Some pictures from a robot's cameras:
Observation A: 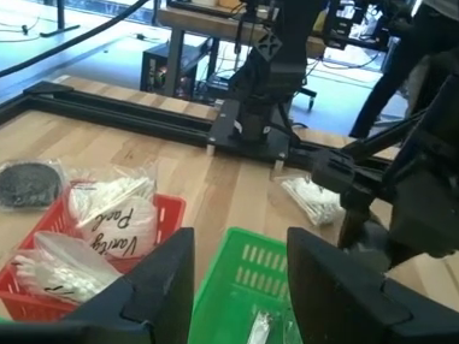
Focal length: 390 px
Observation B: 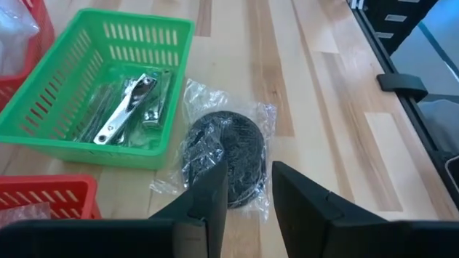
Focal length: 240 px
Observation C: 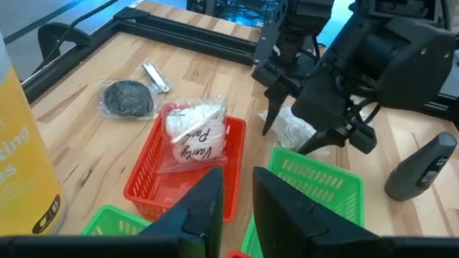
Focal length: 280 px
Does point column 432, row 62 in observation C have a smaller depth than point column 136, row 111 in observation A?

yes

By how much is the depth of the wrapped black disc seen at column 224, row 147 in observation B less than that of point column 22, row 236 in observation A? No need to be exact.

164 mm

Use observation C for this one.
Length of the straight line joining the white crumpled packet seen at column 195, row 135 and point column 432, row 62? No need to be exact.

249 mm

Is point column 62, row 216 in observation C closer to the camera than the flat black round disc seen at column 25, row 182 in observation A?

yes

